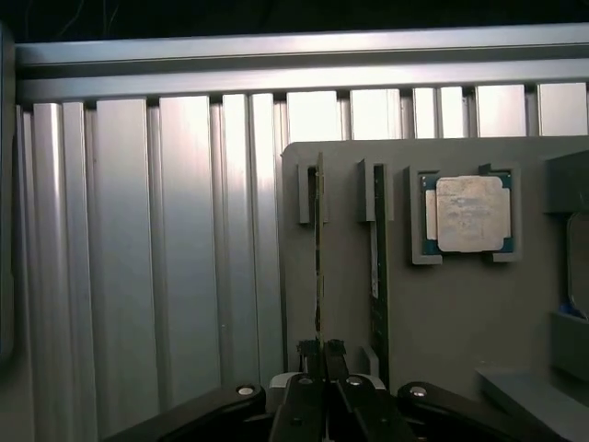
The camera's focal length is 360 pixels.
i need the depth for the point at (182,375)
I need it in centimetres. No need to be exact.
23 cm

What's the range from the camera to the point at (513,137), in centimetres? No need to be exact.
22 cm

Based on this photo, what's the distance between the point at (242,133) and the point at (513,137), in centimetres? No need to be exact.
17 cm

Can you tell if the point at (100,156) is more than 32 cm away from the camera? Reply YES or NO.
NO

